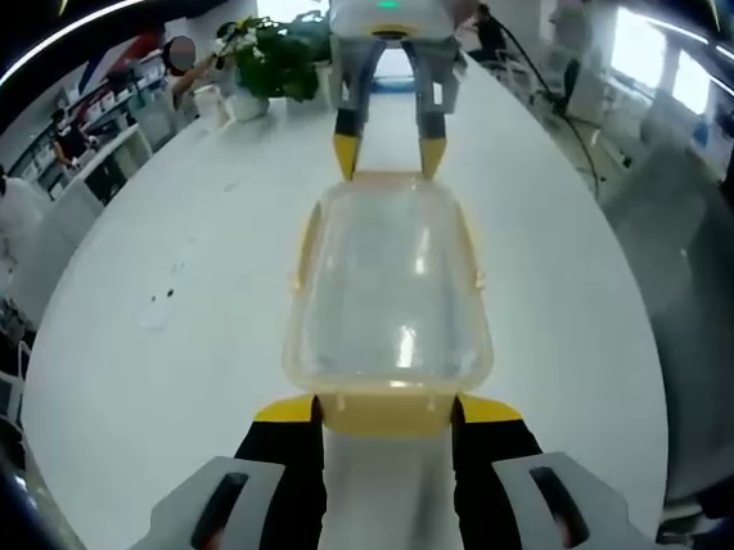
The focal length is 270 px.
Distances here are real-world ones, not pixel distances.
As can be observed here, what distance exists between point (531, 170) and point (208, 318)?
0.49m

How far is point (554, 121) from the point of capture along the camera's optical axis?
6.779 ft

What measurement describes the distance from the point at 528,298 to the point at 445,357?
119mm

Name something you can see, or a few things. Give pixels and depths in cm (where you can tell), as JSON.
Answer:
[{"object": "white counter", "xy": [158, 345], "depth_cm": 24.1}, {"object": "clear food container", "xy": [386, 298]}]

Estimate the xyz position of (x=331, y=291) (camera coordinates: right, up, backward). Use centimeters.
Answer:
(-2.8, -1.3, -21.2)

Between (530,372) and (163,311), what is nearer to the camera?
(530,372)

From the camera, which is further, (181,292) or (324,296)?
(181,292)

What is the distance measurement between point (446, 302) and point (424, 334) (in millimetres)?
32

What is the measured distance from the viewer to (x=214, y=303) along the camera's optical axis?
0.876 ft

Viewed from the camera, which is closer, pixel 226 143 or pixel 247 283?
pixel 247 283

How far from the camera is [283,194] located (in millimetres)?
368

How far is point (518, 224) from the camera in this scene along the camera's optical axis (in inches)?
11.35

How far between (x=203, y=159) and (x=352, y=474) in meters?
0.66

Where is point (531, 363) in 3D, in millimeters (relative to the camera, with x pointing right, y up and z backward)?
(139, -77, -194)

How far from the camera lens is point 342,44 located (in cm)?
14.7

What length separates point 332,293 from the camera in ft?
0.69

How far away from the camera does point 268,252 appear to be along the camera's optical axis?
0.30m

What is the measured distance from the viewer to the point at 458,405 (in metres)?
0.10
